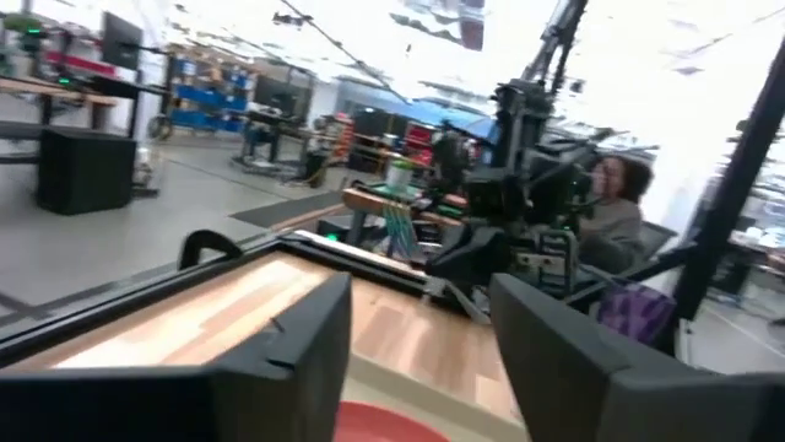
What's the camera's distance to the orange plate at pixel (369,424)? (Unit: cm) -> approximately 34 centimeters
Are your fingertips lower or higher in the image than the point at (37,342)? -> higher
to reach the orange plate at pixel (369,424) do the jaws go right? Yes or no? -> no
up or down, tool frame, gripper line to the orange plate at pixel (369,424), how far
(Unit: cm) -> down 23 centimeters
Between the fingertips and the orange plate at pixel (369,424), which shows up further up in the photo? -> the fingertips
